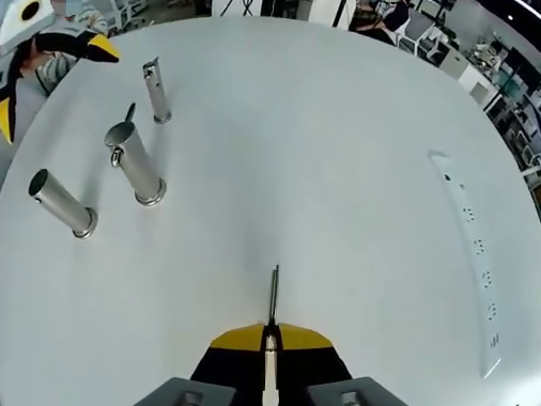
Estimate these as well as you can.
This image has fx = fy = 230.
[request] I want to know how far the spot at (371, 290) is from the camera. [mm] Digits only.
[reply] 147
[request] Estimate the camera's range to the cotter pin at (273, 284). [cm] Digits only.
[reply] 14.0
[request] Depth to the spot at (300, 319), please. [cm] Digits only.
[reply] 13.1
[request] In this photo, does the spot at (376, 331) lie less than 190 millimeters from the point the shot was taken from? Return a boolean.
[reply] true
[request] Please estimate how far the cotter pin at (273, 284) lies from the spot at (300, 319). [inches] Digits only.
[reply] 1.2
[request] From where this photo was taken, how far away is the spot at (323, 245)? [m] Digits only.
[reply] 0.158
